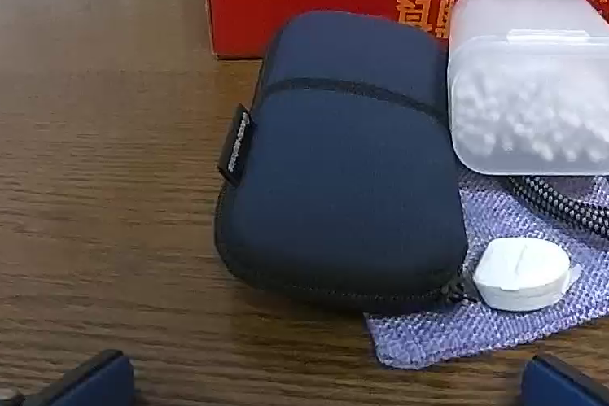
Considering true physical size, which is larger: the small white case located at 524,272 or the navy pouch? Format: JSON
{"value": "navy pouch"}
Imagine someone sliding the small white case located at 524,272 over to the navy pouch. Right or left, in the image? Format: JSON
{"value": "left"}
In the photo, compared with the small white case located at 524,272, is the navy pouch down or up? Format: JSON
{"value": "up"}
